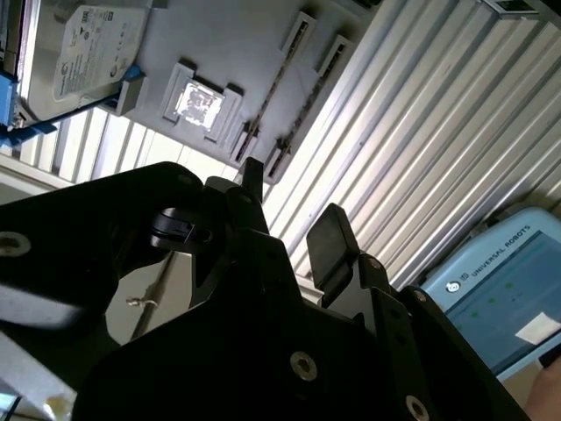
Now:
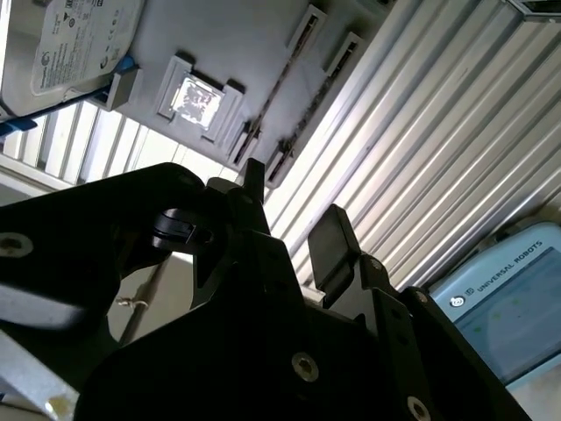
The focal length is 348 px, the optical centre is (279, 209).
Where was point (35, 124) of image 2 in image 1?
[54, 128]
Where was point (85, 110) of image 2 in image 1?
[96, 116]
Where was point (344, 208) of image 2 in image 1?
[342, 202]
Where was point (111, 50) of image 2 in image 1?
[120, 60]
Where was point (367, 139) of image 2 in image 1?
[360, 135]
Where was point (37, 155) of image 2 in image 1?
[51, 160]
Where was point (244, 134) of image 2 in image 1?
[245, 134]
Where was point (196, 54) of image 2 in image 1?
[198, 61]
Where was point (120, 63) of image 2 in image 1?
[128, 72]
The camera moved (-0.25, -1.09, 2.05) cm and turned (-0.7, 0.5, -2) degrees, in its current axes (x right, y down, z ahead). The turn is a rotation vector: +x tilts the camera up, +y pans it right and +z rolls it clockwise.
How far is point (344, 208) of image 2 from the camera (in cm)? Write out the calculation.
Match in image 1: (342, 202)
Lens distortion: small
With the camera's turn undone = (342, 202) rotated by (0.7, -0.5, 2) degrees = (339, 200)
Parallax in y = 200 - 208 = -8 px, too small to triangulate
Depth: about 37.2 cm
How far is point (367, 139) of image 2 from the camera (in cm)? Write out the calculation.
Match in image 1: (360, 135)
Lens distortion: small
With the camera's turn undone = (360, 135) rotated by (0.7, -0.5, 2) degrees = (360, 134)
Parallax in x = 360 - 367 = -7 px, too small to triangulate
Depth: about 33.3 cm
